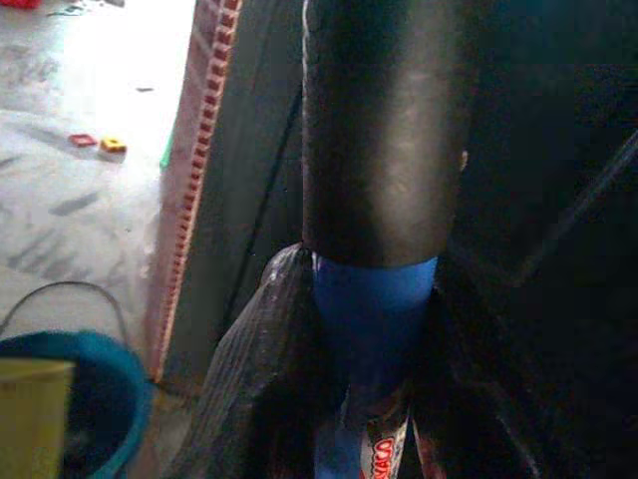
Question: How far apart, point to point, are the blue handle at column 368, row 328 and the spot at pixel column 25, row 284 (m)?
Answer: 1.092 metres

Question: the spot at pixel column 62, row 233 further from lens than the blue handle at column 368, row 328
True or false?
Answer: True

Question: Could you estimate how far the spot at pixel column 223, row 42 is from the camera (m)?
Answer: 0.420 metres

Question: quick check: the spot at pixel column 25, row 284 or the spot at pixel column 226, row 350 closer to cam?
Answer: The spot at pixel column 226, row 350

